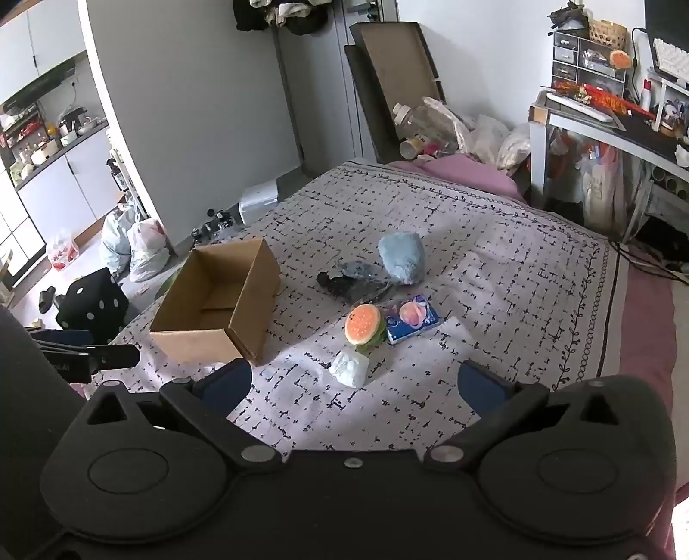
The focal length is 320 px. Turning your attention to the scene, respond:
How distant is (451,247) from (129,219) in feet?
5.219

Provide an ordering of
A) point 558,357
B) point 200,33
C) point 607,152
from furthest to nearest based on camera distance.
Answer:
point 200,33 → point 607,152 → point 558,357

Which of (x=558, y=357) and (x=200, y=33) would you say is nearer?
(x=558, y=357)

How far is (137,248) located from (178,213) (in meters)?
0.281

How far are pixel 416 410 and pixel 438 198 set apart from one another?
0.483m

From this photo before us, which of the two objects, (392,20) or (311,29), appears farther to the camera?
(311,29)

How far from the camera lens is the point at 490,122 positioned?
857 millimetres

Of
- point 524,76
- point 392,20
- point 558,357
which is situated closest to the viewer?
point 558,357

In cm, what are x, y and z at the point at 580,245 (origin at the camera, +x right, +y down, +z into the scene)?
(44.7, -7.6, 51.7)

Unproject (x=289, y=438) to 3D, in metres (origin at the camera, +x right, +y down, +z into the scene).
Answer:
(-0.082, 0.196, 0.369)

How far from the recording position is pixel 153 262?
138.9cm

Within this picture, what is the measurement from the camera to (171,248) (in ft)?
4.887

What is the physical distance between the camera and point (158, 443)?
0.052 metres

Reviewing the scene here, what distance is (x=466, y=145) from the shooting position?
0.795 metres

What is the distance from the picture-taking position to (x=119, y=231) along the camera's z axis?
4.421 feet

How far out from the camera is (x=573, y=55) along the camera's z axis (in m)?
0.542

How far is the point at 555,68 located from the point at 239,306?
961mm

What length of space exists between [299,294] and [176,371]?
0.843 feet

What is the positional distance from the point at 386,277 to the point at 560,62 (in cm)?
78.0

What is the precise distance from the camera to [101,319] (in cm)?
104.5

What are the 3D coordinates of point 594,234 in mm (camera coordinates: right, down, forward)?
(519, -108, 545)

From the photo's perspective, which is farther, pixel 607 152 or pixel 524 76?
pixel 524 76

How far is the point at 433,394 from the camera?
37.5 cm
